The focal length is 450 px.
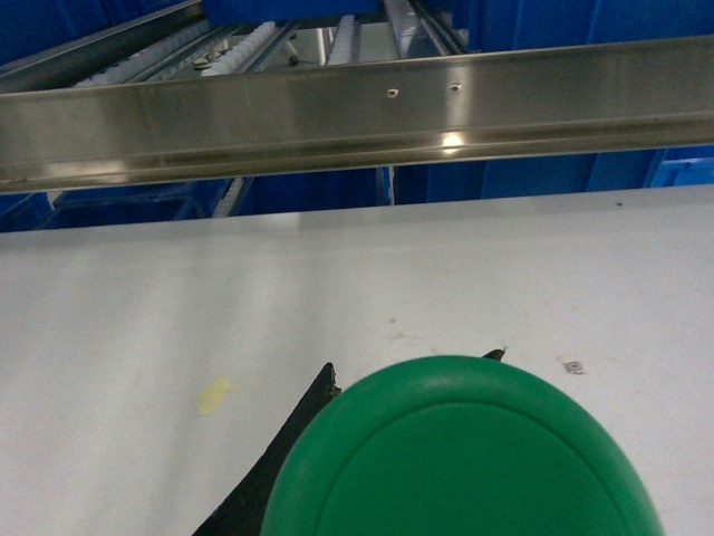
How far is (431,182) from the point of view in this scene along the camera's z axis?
0.786 m

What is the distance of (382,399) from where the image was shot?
78 mm

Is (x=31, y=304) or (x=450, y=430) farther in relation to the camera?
(x=31, y=304)

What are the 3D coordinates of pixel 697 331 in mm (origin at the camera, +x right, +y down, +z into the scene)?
(294, 47, 389)

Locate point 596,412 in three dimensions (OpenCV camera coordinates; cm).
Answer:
(18.1, 10.5, 34.4)

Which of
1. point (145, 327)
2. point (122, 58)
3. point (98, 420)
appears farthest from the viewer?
point (122, 58)

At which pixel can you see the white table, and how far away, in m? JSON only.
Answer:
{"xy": [134, 323], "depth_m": 0.445}

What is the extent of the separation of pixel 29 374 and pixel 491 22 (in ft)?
1.738

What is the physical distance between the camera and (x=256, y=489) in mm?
84

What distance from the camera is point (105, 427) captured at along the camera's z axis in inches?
14.51

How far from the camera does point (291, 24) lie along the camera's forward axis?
2.728 ft

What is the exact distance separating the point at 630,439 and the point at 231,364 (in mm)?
329

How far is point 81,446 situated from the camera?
0.359 metres

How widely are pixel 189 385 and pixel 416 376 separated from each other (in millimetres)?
358

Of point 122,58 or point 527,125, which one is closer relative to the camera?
point 527,125

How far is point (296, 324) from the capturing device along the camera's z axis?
16.81 inches

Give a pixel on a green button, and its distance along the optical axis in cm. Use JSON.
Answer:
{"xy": [459, 457], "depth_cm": 7.1}

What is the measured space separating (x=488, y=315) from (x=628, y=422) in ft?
0.455

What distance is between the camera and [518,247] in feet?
1.558
